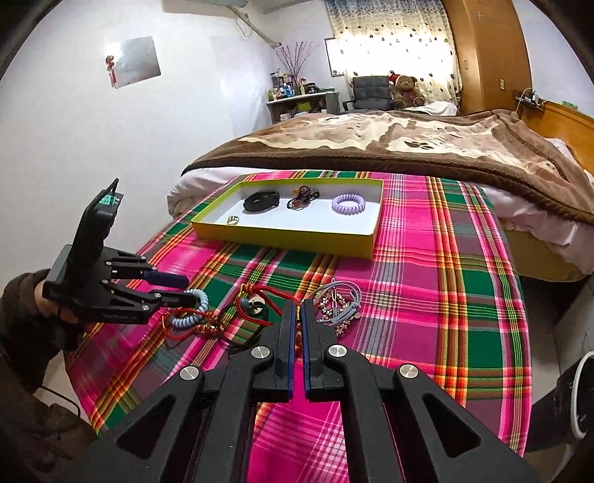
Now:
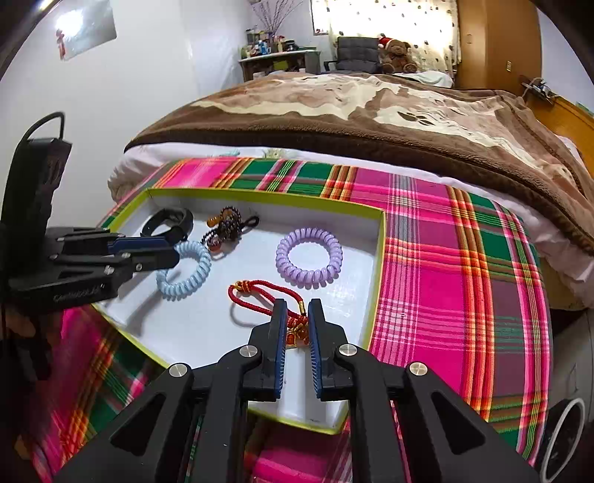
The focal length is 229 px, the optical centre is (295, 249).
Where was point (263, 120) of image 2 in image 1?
[302, 151]
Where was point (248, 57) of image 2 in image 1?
[274, 99]
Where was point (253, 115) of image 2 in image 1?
[293, 149]
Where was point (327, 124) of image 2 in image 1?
[350, 151]
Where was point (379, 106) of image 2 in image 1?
[391, 139]
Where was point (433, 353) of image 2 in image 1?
[416, 234]
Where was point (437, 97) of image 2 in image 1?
[440, 126]
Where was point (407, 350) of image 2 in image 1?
[401, 232]
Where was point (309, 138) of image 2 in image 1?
[339, 161]
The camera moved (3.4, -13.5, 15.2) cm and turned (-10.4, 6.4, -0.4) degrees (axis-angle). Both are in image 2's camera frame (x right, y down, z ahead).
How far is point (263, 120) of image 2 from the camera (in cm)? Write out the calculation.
Match in image 1: (302, 151)
Lens distortion: too large to triangulate
Depth ≈ 43.9 cm
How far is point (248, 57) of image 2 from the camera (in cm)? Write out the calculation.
Match in image 1: (274, 99)
Lens distortion: too large to triangulate
Depth ≈ 170.5 cm
